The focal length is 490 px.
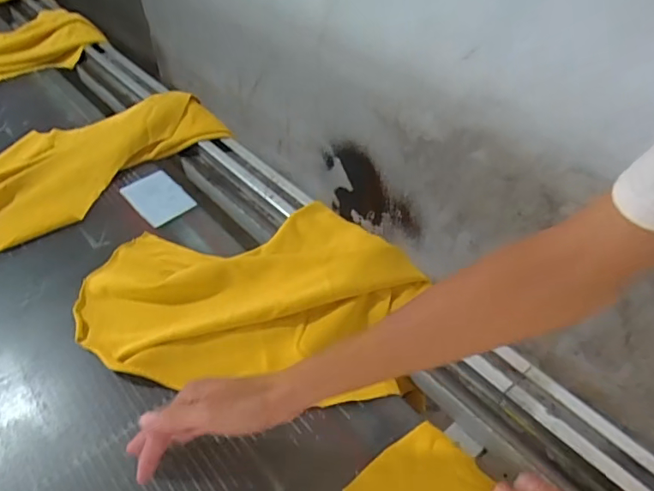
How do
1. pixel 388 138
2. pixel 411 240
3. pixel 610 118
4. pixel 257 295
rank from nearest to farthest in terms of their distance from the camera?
pixel 257 295 < pixel 610 118 < pixel 388 138 < pixel 411 240

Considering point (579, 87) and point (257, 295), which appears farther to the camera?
point (579, 87)

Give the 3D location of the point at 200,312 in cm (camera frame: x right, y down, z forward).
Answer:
(-15.3, 8.1, 58.2)

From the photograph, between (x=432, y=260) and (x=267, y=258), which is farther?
(x=432, y=260)

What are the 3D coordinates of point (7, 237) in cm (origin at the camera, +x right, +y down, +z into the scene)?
(-45.2, -1.1, 67.1)

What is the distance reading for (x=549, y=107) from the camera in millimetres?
1037

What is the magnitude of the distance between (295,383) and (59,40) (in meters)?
1.034

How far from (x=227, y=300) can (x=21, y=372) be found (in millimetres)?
243

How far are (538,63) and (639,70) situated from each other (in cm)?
17.2

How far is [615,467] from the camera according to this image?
1.500 ft

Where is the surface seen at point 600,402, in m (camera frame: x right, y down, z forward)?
(0.685, 0.394, 1.274)

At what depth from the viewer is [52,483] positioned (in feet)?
1.500

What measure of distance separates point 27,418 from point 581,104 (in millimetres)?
1069

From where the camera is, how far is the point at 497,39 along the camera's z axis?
3.448 ft

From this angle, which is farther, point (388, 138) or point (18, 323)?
point (388, 138)

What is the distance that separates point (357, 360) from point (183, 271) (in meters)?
0.295

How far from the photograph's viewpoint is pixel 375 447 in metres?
0.492

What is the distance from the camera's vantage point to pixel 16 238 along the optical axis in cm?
67.3

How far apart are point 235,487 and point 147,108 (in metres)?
0.606

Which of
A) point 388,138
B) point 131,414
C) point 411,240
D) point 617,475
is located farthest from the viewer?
point 411,240

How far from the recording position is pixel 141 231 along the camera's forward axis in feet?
2.290

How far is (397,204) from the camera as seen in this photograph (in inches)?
58.95

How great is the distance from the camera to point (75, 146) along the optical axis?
0.788m
